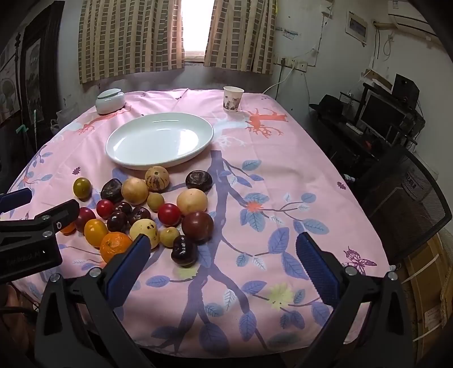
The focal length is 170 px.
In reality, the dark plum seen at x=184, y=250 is 3.0cm wide.
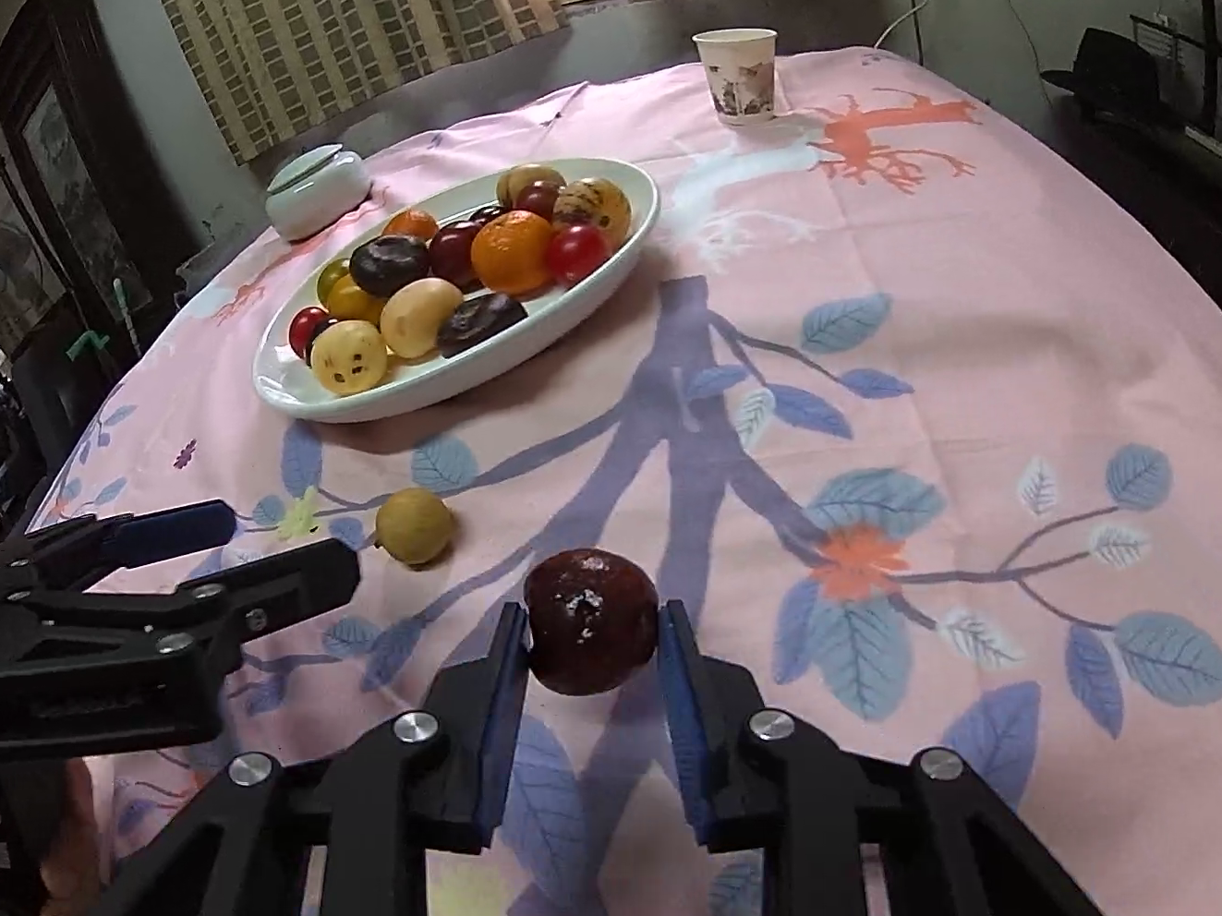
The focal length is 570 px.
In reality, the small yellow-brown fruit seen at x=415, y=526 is 2.8cm wide.
